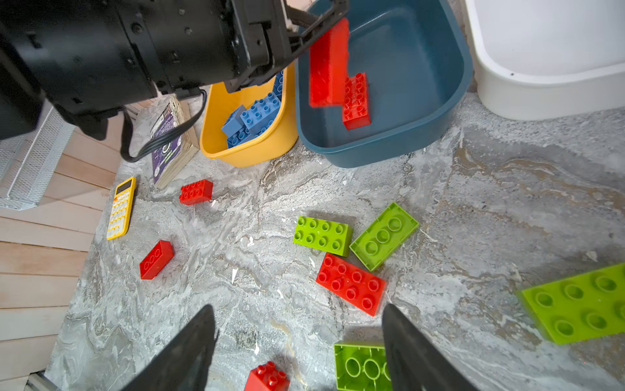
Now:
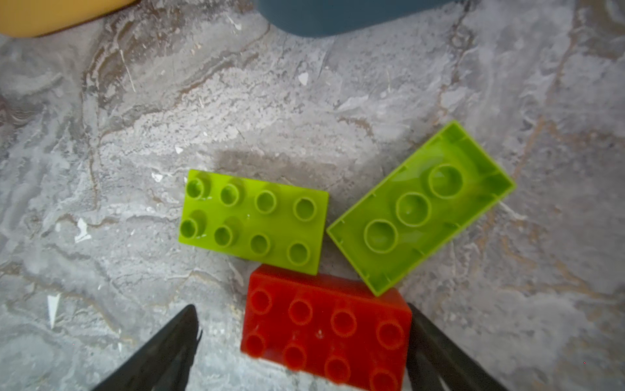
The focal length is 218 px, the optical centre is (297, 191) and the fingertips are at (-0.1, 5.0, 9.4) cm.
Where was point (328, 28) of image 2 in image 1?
[353, 164]
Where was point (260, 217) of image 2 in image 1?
[322, 232]
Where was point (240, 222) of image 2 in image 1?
[315, 234]
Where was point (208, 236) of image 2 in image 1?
[303, 239]
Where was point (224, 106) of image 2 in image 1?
[313, 192]
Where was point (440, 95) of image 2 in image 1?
[399, 189]
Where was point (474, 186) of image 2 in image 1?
[406, 225]
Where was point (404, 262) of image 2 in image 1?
[381, 258]
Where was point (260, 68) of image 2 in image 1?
[327, 178]
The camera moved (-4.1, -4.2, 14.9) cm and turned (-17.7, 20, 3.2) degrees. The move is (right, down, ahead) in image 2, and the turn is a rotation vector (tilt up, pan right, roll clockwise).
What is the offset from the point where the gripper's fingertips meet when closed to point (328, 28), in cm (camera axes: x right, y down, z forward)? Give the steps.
Same point in image 1: (353, 164)
Lens distortion: small, but non-square pixels can throw off triangulation
Depth by eye ≈ 9.4 cm
Right of the camera ≈ 1.3 cm
Down from the camera ≈ -6.6 cm
From the fingertips = (right, down, depth) − fingertips = (1.3, -6.6, 9.4) − (-0.1, 5.0, 9.4) = (1.4, -11.6, 0.0) cm
Between the fingers? no
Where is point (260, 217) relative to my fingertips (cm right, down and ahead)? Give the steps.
Same point in image 1: (322, 232)
Lens distortion: small, but non-square pixels can throw off triangulation
Depth by eye ≈ 9.1 cm
Right of the camera = (x − centre x) × depth ÷ focal length = (260 − 297) × 9.1 ÷ 218 = -1.5 cm
Down from the camera = (y − centre y) × depth ÷ focal length = (217 − 191) × 9.1 ÷ 218 = 1.1 cm
From the fingertips = (right, down, depth) − fingertips = (-1.5, 1.1, 9.1) − (-0.1, 5.0, 9.4) = (-1.4, -3.9, -0.3) cm
Between the fingers? no
